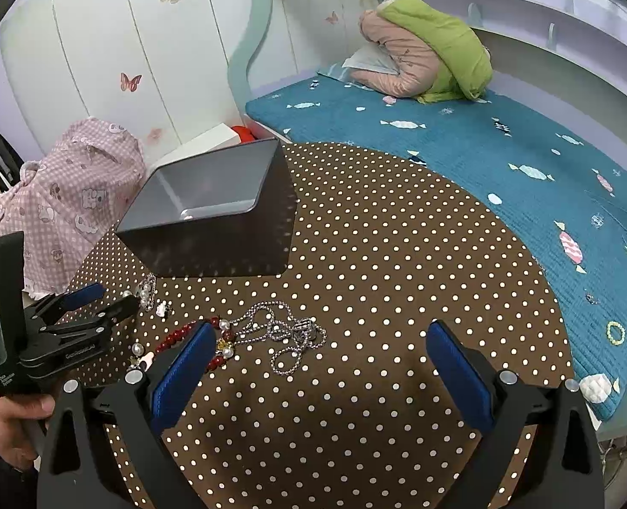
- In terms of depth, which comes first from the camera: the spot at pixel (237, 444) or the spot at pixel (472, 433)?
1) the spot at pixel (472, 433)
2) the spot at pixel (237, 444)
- 1
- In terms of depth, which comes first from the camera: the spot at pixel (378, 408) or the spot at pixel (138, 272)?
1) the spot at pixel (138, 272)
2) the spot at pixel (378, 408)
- 2
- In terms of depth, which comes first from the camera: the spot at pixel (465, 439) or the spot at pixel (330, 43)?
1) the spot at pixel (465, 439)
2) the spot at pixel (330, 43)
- 1
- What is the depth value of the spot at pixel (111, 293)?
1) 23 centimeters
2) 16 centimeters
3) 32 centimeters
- 1
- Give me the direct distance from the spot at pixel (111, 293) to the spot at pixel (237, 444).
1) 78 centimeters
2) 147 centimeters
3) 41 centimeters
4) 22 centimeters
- 4
